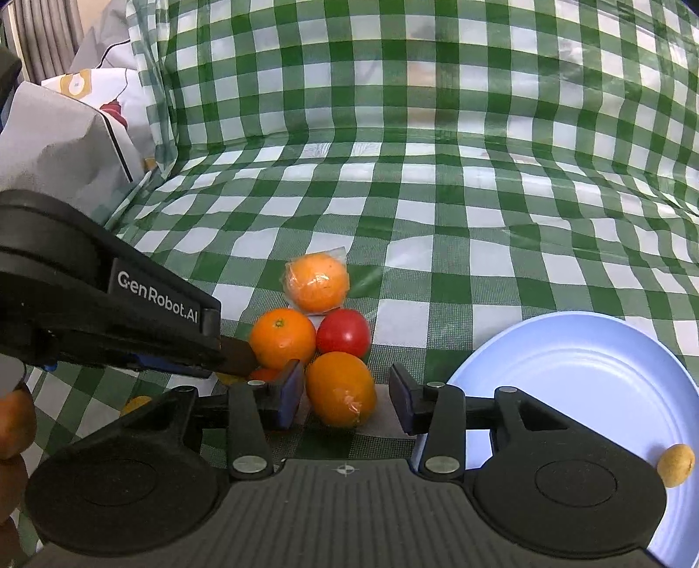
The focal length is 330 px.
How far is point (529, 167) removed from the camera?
0.962 feet

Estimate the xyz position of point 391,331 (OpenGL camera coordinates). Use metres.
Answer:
(0.027, -0.024, -0.197)

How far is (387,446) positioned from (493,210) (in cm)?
21.6

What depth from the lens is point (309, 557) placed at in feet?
0.116

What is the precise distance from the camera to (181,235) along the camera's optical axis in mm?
274

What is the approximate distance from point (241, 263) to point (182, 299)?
0.534ft

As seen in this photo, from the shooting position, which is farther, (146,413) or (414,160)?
(414,160)

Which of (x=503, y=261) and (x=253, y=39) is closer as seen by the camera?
(x=503, y=261)

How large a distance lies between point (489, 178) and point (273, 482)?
0.314 m

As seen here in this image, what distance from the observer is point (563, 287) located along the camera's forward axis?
19.7 cm

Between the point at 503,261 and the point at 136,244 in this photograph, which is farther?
the point at 136,244

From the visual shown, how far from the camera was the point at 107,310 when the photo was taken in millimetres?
61

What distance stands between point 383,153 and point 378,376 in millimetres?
257

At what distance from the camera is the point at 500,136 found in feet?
1.086

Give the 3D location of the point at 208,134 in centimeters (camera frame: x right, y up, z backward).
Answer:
(-19.4, 22.1, -39.1)

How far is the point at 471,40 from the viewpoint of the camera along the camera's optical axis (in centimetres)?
26.5

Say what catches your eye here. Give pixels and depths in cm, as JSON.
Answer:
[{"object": "blue plate", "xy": [590, 372], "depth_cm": 14.9}]

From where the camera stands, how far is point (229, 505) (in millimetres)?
45
